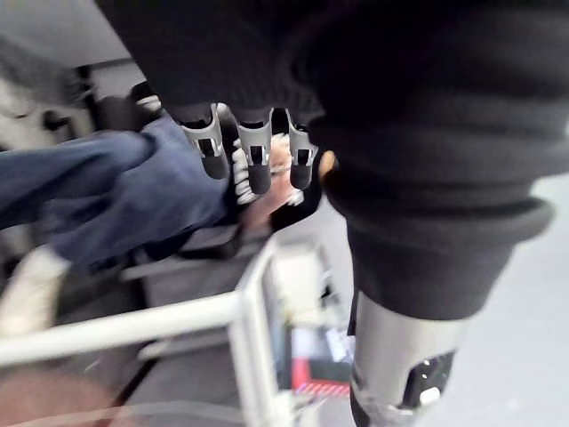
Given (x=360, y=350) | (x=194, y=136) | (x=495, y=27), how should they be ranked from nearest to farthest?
(x=495, y=27)
(x=360, y=350)
(x=194, y=136)

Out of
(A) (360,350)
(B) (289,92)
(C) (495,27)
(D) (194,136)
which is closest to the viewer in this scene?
(C) (495,27)

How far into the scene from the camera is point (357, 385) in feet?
0.33

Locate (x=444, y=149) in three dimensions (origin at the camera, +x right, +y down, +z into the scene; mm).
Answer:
(28, -13, 50)

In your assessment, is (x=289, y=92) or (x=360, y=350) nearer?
(x=289, y=92)

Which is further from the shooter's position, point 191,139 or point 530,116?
point 191,139

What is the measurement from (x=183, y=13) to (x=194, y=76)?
0.041 feet

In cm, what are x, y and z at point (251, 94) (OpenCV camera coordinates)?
(-1.0, -3.2, 6.7)

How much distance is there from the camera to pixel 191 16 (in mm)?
58

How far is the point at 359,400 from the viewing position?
0.328ft

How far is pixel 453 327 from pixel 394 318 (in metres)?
0.01

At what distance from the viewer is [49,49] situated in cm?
86.2

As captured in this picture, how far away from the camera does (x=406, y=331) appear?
0.07m

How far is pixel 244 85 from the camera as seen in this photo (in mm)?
64

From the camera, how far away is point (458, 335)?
77mm

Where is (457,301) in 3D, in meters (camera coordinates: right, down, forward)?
(0.041, 0.019, 0.067)

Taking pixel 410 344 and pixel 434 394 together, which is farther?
pixel 434 394

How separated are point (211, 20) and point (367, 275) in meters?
0.07

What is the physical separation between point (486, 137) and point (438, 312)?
4.3 centimetres

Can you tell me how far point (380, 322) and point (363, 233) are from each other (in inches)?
1.07

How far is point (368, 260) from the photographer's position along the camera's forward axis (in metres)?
0.07

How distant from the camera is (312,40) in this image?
45mm

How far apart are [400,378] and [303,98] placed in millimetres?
89
